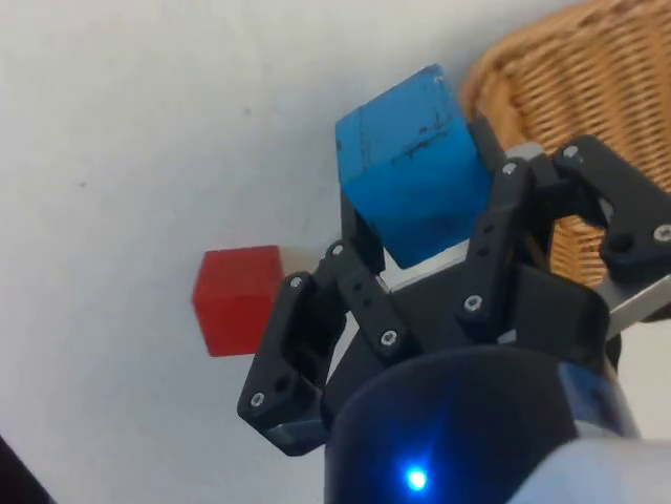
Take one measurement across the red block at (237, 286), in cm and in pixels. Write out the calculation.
True span ~ 6.7 cm
Endpoints: (234, 250), (243, 353)
Span in pixels = sqrt((243 - 234)**2 + (353 - 250)**2) = 103 px
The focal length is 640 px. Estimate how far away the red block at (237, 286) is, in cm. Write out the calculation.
Distance = focal length * true span / span in pixels = 640 * 6.7 / 103 = 41.6 cm
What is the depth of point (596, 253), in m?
0.391
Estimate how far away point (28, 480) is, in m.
0.563
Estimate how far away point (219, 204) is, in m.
0.399
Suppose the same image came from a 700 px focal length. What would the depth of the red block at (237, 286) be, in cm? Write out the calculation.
Distance = focal length * true span / span in pixels = 700 * 6.7 / 103 = 45.5 cm
